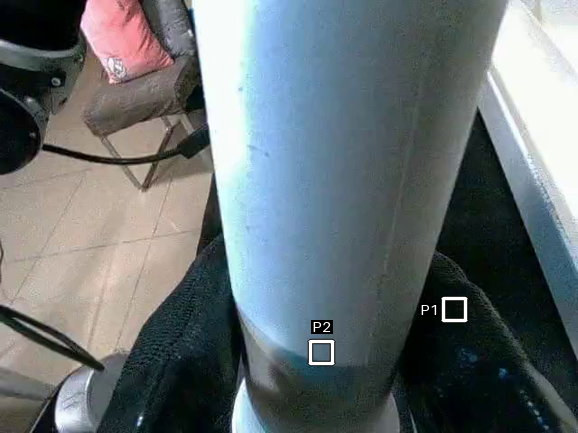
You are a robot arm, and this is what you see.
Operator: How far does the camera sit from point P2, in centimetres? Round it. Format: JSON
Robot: {"result_cm": 7}
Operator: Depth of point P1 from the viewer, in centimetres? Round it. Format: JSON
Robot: {"result_cm": 7}
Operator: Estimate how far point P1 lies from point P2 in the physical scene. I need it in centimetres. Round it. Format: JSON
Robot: {"result_cm": 3}
